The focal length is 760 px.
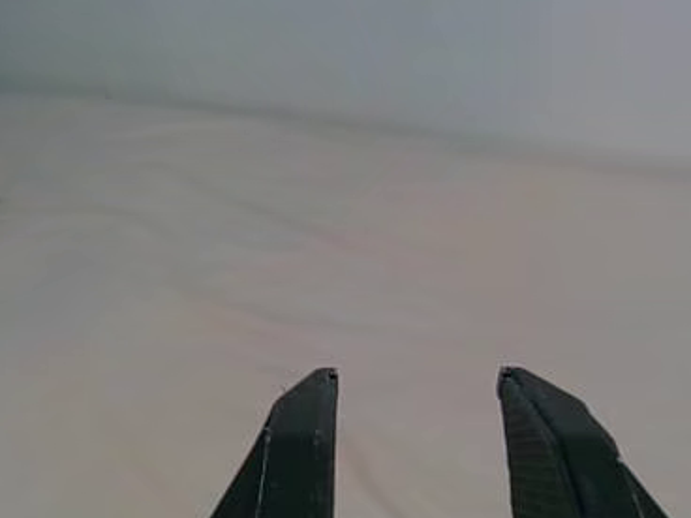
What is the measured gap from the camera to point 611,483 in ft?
0.259

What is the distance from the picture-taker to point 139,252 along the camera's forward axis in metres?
0.792

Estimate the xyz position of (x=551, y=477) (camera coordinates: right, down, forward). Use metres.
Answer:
(0.023, 0.024, 0.083)

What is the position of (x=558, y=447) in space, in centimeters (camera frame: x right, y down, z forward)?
(2.3, 2.1, 8.4)

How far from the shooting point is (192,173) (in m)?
0.895

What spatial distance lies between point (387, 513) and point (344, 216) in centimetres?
37.5

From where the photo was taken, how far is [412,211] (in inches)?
31.45

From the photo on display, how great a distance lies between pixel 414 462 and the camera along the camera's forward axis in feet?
1.715

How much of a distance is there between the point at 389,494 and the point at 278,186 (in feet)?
1.432

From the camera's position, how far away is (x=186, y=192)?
0.864m

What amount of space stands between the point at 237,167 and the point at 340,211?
15.7cm

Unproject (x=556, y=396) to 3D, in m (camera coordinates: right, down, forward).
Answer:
(0.026, 0.017, 0.095)

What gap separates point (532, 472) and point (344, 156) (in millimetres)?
815

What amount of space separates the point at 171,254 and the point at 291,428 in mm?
717

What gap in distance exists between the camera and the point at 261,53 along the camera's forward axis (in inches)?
37.27

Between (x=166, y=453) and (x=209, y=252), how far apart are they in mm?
271

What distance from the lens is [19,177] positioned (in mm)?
936

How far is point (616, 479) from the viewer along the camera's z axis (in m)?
0.079
